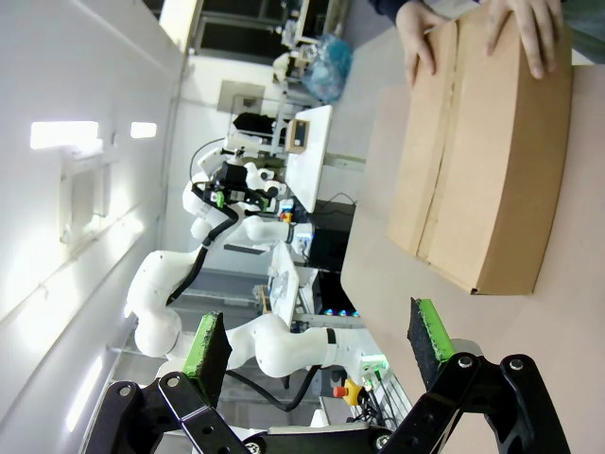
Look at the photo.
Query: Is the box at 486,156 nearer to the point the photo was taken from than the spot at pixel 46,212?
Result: Yes
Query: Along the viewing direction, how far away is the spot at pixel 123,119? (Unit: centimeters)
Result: 335.2 centimetres
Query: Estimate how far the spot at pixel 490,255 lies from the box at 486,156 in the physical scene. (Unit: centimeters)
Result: 10.6 centimetres
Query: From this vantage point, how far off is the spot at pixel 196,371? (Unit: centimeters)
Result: 10.8 centimetres
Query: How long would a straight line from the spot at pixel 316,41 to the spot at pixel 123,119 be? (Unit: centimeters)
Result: 284.1 centimetres
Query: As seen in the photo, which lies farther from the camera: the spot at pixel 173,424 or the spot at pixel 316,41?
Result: The spot at pixel 316,41
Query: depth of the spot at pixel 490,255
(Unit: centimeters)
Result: 31.9 centimetres
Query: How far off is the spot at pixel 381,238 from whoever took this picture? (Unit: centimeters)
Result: 81.0 centimetres
